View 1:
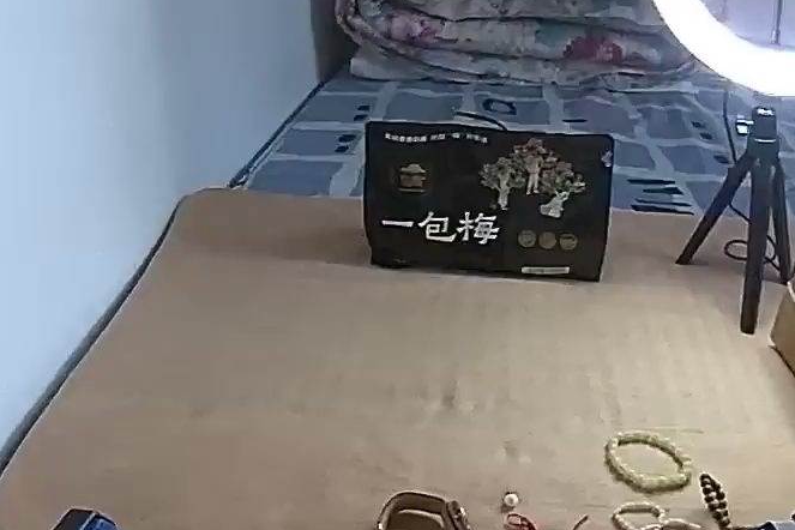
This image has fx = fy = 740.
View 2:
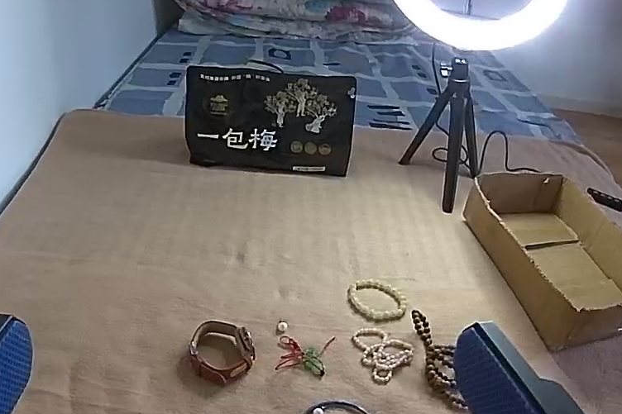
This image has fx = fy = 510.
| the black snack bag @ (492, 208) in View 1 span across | 0.14 m |
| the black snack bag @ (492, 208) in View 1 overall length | 0.24 m |
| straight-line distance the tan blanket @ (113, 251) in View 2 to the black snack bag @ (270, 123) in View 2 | 0.28 m |
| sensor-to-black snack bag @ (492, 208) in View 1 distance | 0.70 m |
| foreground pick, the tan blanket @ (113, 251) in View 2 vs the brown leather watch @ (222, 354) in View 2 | the brown leather watch |
